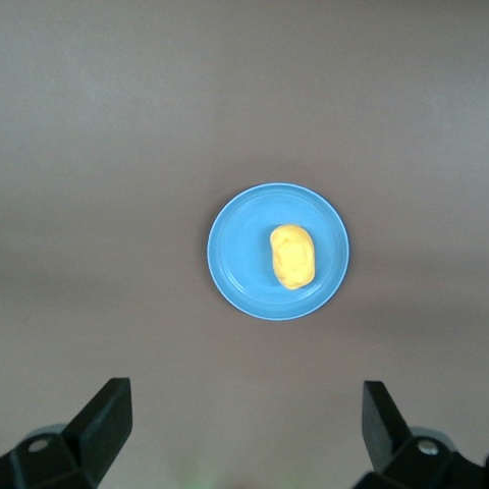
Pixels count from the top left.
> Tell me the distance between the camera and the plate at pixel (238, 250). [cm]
57.0
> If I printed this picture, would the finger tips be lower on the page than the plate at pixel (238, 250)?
yes
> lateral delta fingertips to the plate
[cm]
4.0 to the left
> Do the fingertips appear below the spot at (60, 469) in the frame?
no
